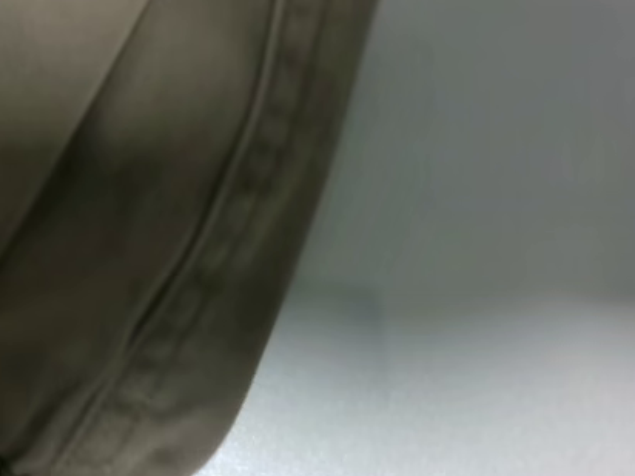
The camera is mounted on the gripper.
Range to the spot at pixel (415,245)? 159 millimetres
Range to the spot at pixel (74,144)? 138 millimetres
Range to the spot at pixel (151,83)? 137 millimetres
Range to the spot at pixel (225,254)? 145 millimetres
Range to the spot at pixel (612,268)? 163 millimetres
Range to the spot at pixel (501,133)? 158 millimetres
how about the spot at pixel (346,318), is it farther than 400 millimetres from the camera no
